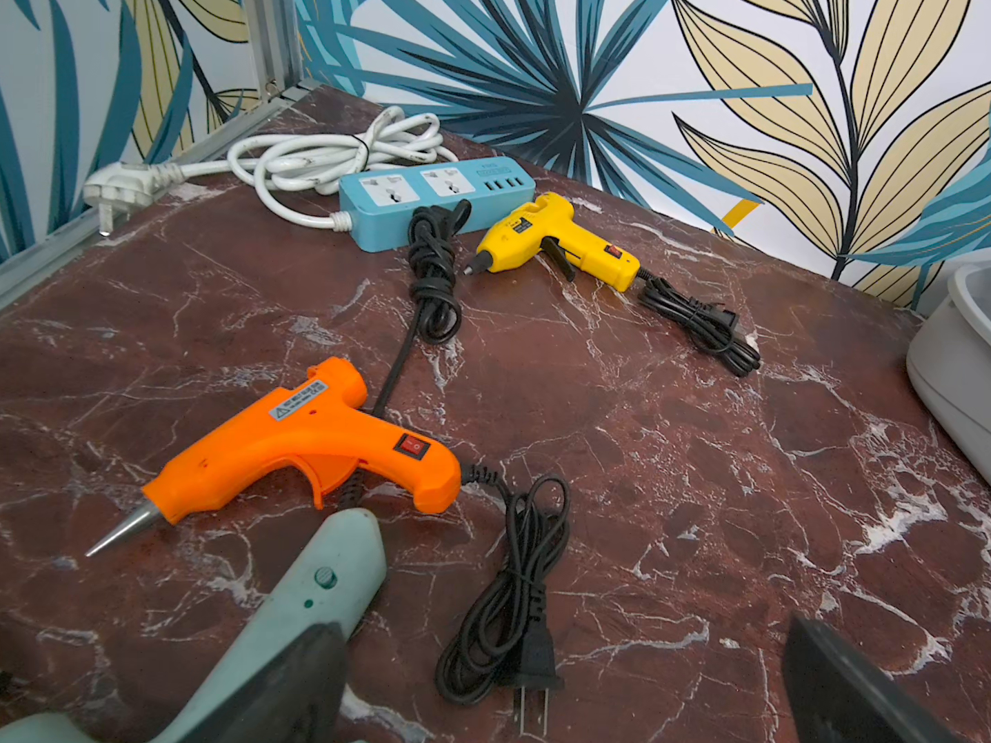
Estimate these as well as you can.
How far left/right must the TCP travel to sit in line with the orange glue gun at 304,445? In m, please. -> 0.125 m left.
Advance the TCP 0.05 m along its approach direction: would it remain short of the orange glue gun at 304,445? Answer yes or no. -> Yes.
